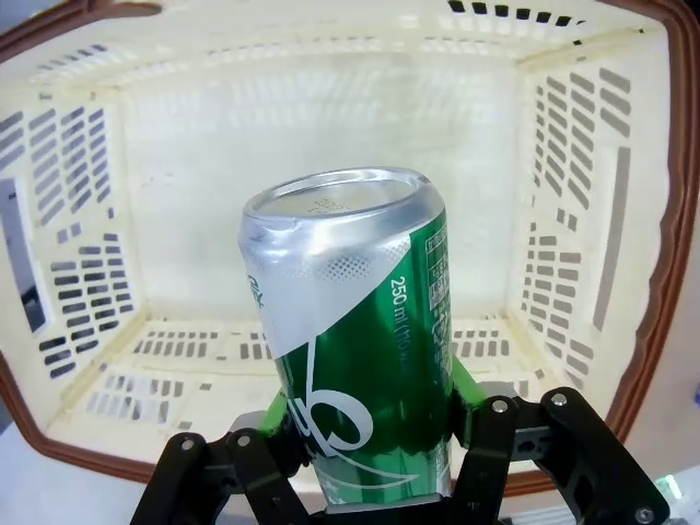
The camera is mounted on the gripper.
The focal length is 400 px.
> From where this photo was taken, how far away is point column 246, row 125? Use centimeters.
31.2 centimeters
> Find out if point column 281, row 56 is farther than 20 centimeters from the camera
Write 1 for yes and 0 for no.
1
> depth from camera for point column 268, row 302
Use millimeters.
93 millimeters
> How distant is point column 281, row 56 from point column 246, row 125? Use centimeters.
6.5 centimeters
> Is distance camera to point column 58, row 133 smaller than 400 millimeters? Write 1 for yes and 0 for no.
1
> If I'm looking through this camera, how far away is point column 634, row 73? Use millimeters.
137 millimeters
